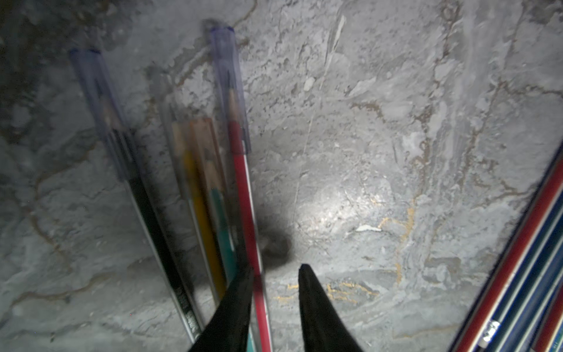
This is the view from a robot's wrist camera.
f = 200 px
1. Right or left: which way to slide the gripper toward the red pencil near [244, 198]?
Left, that's it.
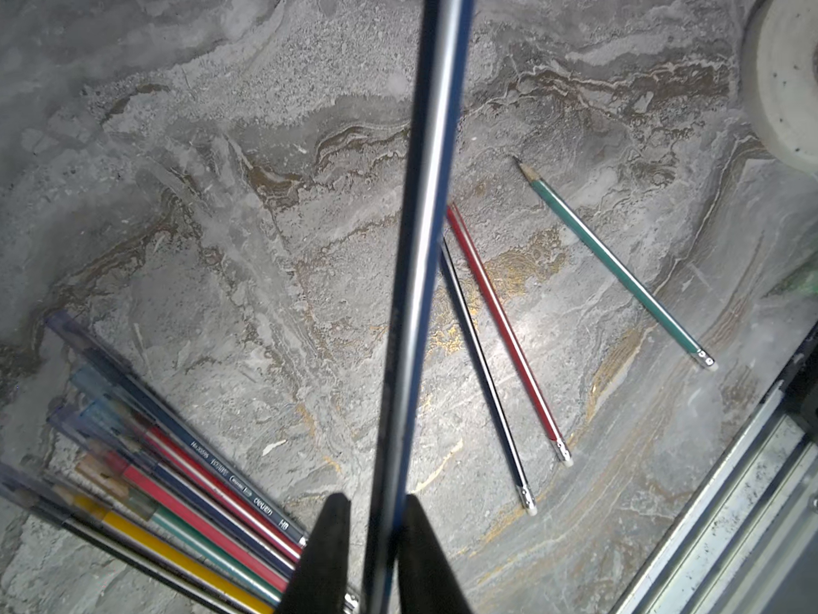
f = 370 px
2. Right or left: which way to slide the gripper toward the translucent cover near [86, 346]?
Left, that's it.
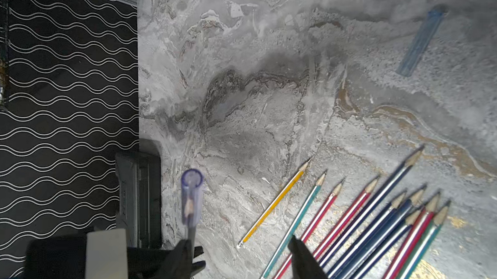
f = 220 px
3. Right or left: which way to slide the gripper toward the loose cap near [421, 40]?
Right, that's it.
